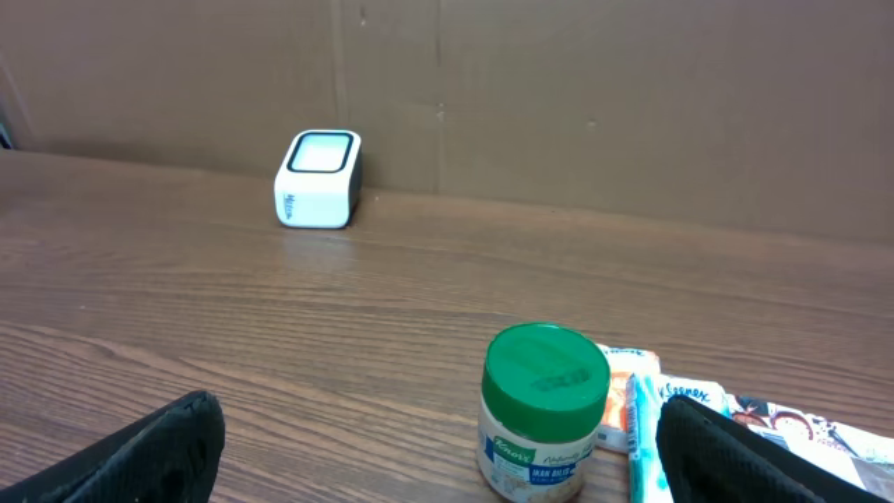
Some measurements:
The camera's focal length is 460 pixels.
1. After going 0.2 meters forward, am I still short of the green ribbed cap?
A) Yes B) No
B
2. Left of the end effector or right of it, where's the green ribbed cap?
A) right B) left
A
